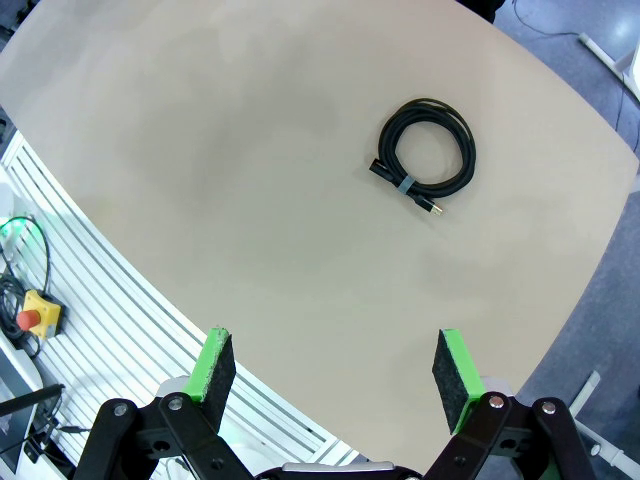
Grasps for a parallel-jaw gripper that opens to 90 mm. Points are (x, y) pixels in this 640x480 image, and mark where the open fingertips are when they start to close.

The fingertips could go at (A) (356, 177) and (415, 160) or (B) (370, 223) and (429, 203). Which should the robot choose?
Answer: A

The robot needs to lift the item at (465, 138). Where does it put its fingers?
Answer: [[379, 120], [408, 139]]

